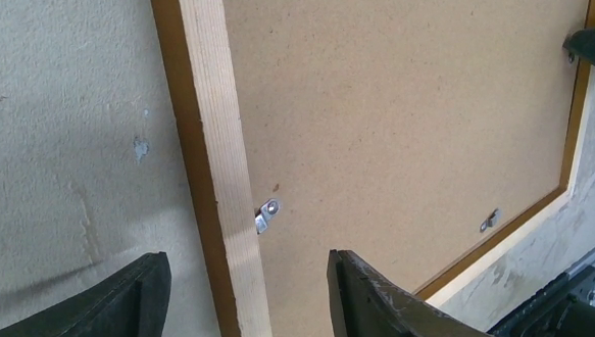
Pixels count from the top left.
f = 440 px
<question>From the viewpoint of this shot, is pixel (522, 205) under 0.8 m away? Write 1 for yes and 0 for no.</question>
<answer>1</answer>
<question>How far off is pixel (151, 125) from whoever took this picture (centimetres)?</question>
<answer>around 14.9 cm</answer>
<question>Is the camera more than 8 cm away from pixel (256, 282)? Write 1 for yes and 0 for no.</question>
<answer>1</answer>
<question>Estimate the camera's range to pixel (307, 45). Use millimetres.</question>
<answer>around 171 mm</answer>
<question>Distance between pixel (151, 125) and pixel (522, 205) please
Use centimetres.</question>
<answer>around 30.3 cm</answer>
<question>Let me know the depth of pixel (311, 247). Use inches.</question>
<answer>around 7.9 in</answer>
